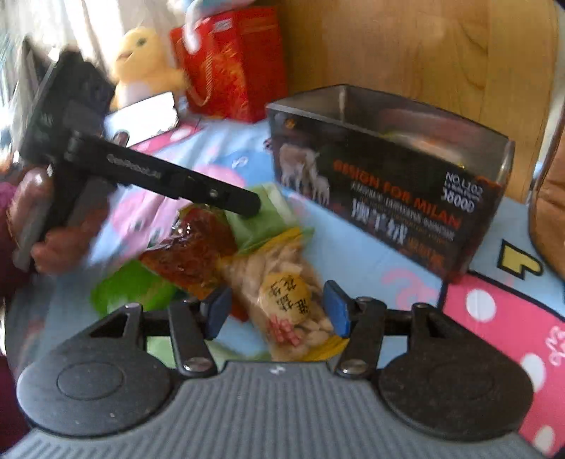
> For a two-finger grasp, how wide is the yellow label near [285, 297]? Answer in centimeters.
3
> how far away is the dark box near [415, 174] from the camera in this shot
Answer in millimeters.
123
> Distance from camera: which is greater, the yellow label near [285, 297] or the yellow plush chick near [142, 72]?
yellow plush chick
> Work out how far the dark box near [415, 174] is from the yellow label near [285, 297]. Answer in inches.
4
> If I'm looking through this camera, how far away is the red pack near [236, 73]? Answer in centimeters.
34
